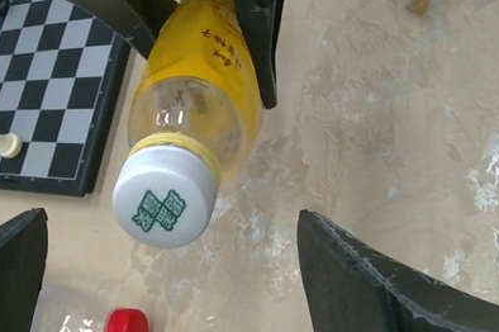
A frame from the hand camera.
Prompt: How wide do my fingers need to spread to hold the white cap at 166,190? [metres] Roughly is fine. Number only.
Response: 0.03

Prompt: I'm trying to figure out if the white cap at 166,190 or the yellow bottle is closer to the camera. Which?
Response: white cap

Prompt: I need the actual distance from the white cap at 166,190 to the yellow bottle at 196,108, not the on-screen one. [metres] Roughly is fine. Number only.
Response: 0.04

